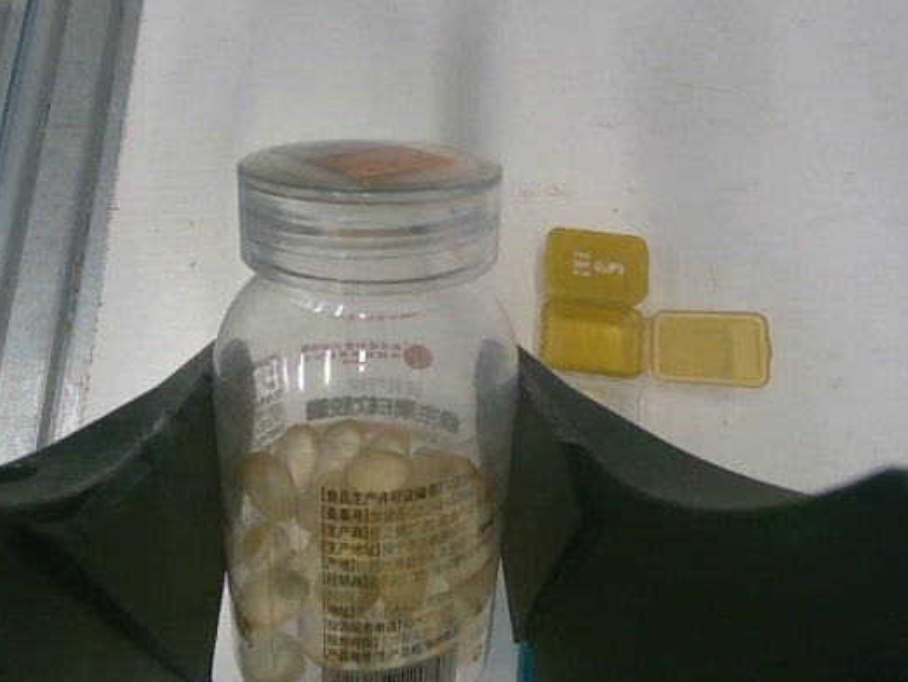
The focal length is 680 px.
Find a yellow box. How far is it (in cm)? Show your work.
Location: (585, 338)
Endpoints: (541, 334), (641, 344)
Span in pixels = sqrt((641 - 541)^2 + (344 - 334)^2) = 100 px
Real span: about 4.0 cm
Depth = focal length * real span / span in pixels = 680 * 4.0 / 100 = 27.2 cm
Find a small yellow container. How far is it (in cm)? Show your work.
Location: (701, 347)
Endpoints: (709, 383), (713, 312)
Span in pixels = sqrt((713 - 709)^2 + (383 - 312)^2) = 71 px
Real span: about 2.7 cm
Depth = focal length * real span / span in pixels = 680 * 2.7 / 71 = 25.9 cm
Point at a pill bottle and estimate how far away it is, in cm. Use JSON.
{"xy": [367, 352], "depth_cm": 9.3}
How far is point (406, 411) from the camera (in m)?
0.093
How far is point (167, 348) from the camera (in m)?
0.289
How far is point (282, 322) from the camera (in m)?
0.097
